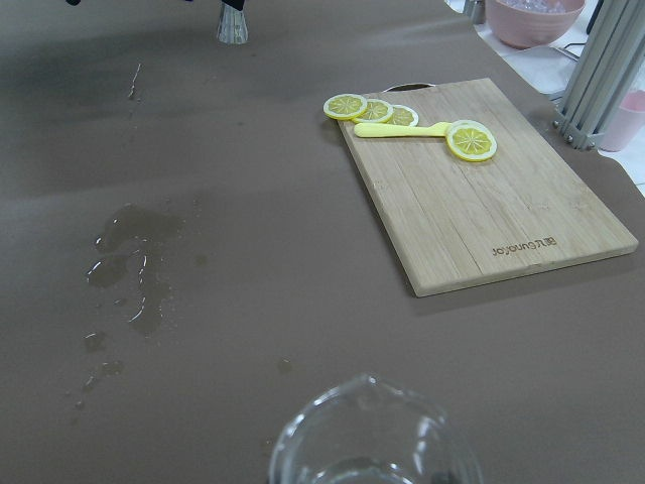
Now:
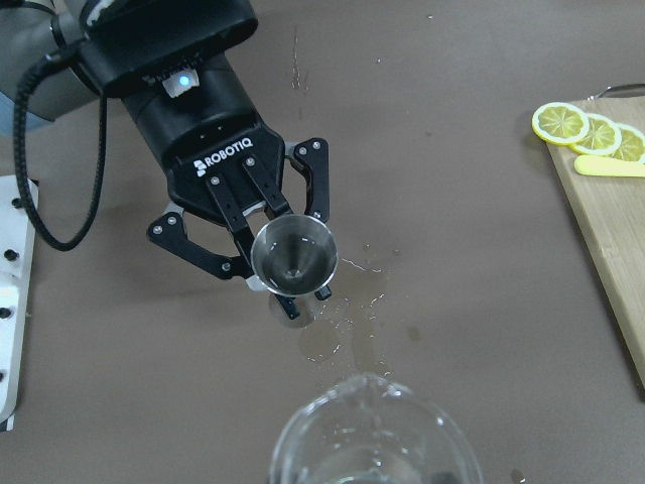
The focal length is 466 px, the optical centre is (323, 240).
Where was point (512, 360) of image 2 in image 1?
[291, 274]
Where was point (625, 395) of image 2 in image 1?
[394, 293]
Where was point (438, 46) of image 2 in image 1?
[258, 72]
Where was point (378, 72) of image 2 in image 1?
[204, 88]
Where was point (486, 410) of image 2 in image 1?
[260, 314]
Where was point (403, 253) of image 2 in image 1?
[202, 203]
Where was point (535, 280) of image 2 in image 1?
[320, 215]
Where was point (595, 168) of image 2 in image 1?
[370, 131]
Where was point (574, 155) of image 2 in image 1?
[355, 125]
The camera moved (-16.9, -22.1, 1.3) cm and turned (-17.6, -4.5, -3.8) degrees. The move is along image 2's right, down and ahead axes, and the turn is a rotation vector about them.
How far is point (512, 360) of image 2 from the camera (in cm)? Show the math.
Match in image 1: (291, 274)
Lens distortion: small
With the camera's turn undone = (291, 274) rotated by (17.6, 4.5, 3.8) degrees = (330, 128)
Parallax in y = 128 - 360 = -232 px
Pixels from centre = 128 - 240 = -112 px
Depth = (focal length * move down - pixels from centre * move ahead) / parallax = (466 * (-22.1) - (-112) * 1.3) / (-232) = (-10298.6 - (-145.6)) / (-232) = -10153 / (-232) = 43.8 cm
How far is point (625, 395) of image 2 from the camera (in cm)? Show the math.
Match in image 1: (394, 293)
Lens distortion: small
With the camera's turn undone = (394, 293) rotated by (17.6, 4.5, 3.8) degrees = (434, 154)
Parallax in y = 154 - 395 = -241 px
Pixels from centre = 154 - 240 = -86 px
Depth = (focal length * move down - pixels from centre * move ahead) / parallax = (466 * (-22.1) - (-86) * 1.3) / (-241) = (-10298.6 - (-111.8)) / (-241) = -10186.8 / (-241) = 42.3 cm
